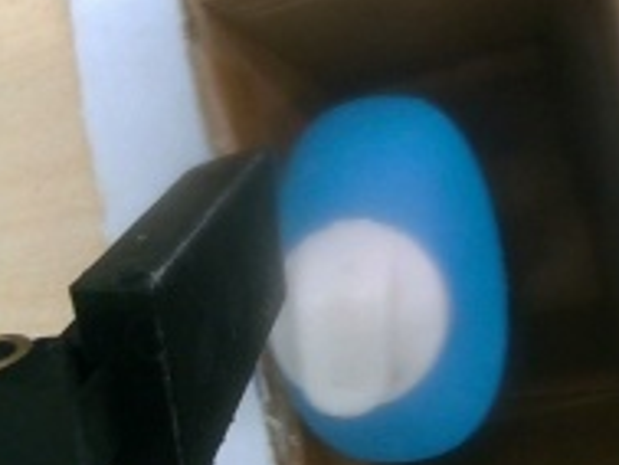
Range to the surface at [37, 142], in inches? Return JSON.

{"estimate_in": 15.3}

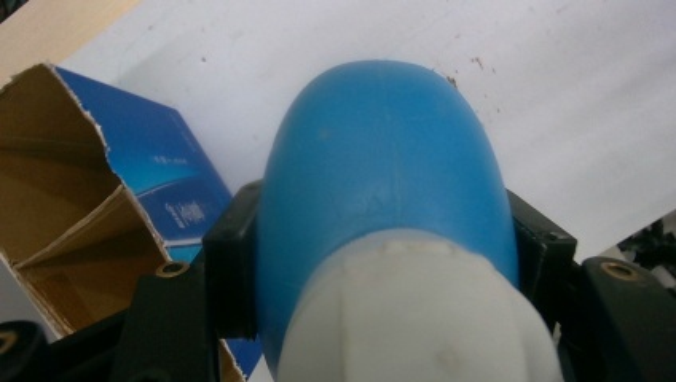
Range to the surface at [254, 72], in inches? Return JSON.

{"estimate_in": 14.6}

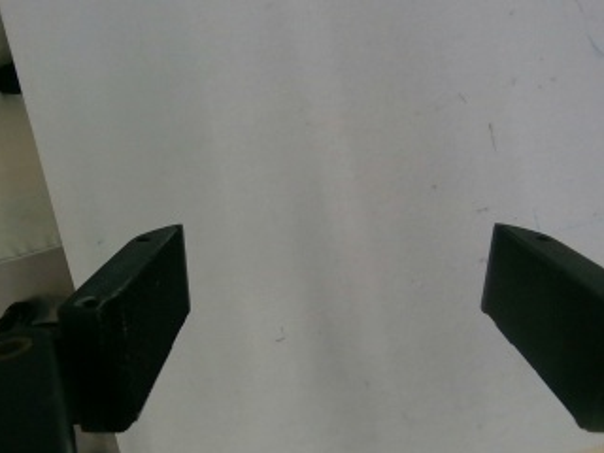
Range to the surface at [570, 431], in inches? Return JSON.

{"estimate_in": 9.1}

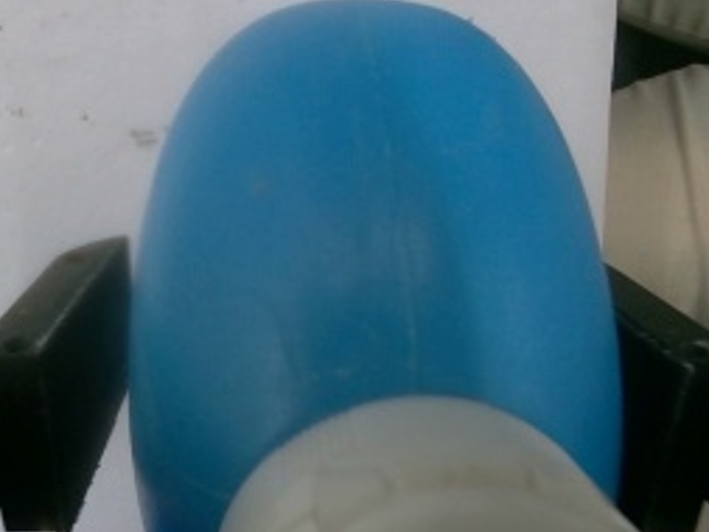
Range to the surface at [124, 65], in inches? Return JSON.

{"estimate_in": 7.7}

